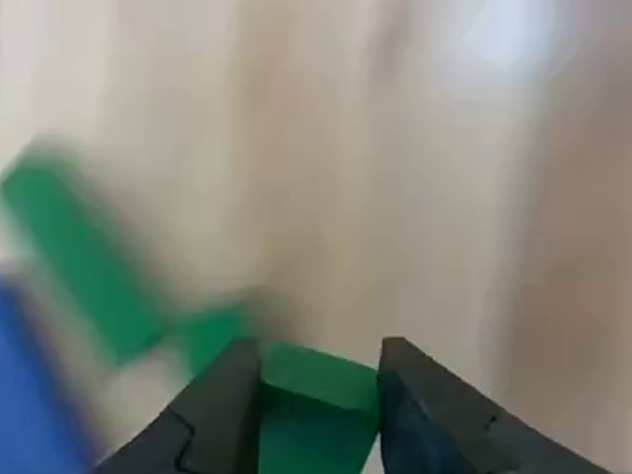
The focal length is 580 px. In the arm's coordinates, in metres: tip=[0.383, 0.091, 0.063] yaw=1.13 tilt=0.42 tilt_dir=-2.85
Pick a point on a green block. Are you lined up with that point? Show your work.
Green block: pixel (304, 451)
Where the gripper would land: (317, 369)
Offset right in the picture ≈ -0.001 m
Offset up in the picture ≈ -0.013 m
Picture right, in the arm's axes = (cos(yaw), sin(yaw)) = (cos(1.13), sin(1.13)) = (0.427, 0.904)
Picture up, in the arm's axes = (-sin(yaw), cos(yaw)) = (-0.904, 0.427)
Move = offset right · picture right + offset up · picture up = -0.001 · (0.427, 0.904) + (-0.013) · (-0.904, 0.427) = (0.011, -0.006) m
Goal = tip + move = (0.383, 0.091) + (0.011, -0.006) = (0.394, 0.085) m
Length of the move = √(0.011² + (-0.006)²) = 0.013 m
Lined up (within 0.02 m)? 0.013 < 0.02, so yes
